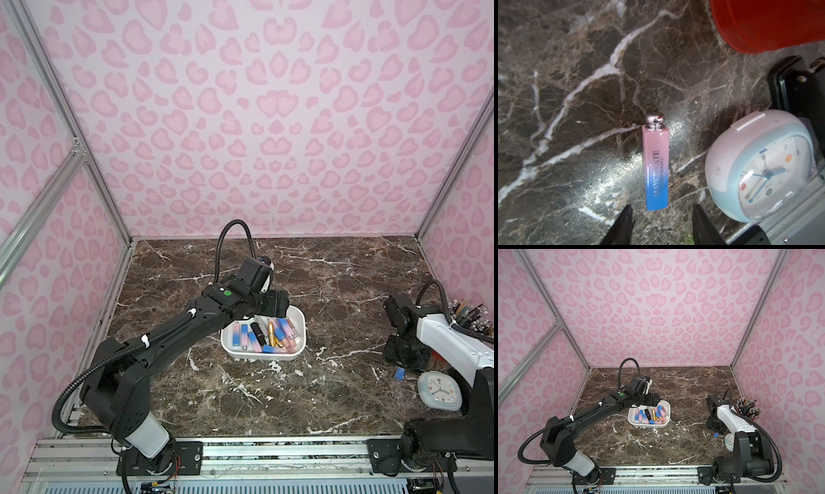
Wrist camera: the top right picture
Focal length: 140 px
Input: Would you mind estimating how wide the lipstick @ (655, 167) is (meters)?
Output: about 0.020 m
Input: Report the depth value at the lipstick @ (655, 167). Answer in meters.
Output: about 0.111 m
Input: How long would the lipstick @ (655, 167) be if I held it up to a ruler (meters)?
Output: about 0.080 m
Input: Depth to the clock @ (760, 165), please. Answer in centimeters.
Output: about 12.6 cm
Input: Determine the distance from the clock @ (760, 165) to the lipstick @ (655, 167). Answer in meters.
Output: about 0.097 m
